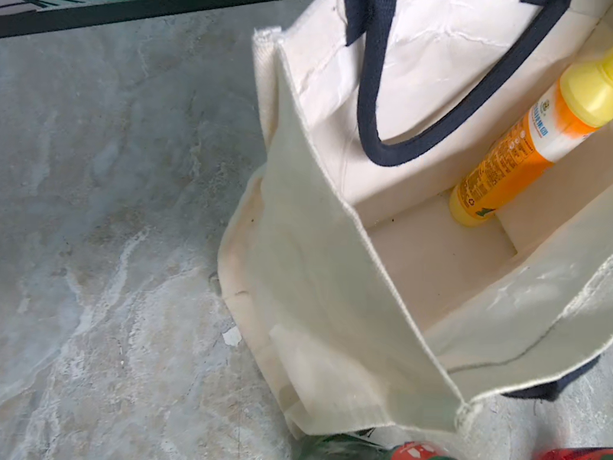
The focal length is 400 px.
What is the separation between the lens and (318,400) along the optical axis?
0.842 ft

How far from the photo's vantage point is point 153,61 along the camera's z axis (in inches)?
17.72

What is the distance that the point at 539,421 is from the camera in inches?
14.72

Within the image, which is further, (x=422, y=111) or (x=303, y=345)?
(x=422, y=111)

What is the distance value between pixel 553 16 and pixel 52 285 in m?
0.414

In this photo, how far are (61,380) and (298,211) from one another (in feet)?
0.829

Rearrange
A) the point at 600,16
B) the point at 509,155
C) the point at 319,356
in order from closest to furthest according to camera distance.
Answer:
the point at 319,356, the point at 600,16, the point at 509,155

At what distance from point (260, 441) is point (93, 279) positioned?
6.99 inches

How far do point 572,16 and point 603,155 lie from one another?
0.378 feet

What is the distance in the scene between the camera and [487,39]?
0.909 ft

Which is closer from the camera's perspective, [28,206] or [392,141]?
[392,141]

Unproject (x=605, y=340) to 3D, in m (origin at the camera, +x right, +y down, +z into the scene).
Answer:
(0.138, 0.048, 0.156)

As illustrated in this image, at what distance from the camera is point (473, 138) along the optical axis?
14.37 inches

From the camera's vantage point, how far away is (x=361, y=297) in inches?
5.82

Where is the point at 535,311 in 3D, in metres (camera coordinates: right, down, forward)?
(0.121, 0.040, 0.187)

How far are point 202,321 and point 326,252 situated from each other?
226 millimetres

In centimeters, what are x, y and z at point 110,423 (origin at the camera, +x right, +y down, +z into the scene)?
(-13.6, 13.2, 31.7)

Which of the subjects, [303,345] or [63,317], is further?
[63,317]

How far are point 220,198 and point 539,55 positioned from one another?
0.303 m

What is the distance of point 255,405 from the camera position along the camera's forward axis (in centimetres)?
33.7

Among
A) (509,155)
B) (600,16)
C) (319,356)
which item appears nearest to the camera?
(319,356)

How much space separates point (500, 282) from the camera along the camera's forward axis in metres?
0.219

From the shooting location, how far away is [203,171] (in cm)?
41.4
